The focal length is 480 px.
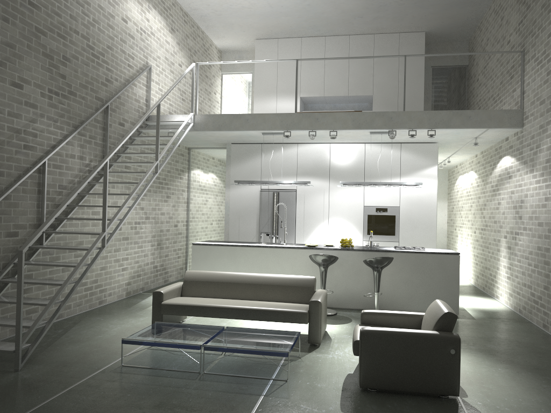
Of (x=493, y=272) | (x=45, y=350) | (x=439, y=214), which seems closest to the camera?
(x=45, y=350)

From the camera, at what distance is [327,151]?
9744mm

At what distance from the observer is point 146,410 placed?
3634 millimetres

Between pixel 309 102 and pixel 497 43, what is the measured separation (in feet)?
15.7

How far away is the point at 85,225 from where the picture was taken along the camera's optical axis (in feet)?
23.1

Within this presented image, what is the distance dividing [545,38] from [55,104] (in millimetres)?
6832

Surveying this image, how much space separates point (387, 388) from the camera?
13.4ft

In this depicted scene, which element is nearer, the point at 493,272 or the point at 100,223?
the point at 100,223

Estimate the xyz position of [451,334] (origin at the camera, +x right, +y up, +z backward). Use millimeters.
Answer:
(1483, -1083, -4027)

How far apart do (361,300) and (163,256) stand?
4248 millimetres

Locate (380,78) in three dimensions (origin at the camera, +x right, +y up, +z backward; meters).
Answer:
(2.57, 3.14, -11.67)

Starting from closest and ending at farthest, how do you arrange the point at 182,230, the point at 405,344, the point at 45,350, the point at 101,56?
the point at 405,344
the point at 45,350
the point at 101,56
the point at 182,230

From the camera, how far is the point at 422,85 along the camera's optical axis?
11.5m

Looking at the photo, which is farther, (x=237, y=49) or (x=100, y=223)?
(x=237, y=49)

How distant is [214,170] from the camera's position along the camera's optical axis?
1087cm

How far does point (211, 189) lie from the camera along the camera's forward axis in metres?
10.9

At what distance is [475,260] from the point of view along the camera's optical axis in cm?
1082

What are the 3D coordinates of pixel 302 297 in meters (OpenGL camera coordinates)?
(0.35, -1.17, -6.13)

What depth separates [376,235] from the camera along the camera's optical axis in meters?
9.53

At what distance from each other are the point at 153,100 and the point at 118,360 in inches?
223

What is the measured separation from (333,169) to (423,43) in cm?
434

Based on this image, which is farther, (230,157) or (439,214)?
(439,214)

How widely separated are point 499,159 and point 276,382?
677 cm
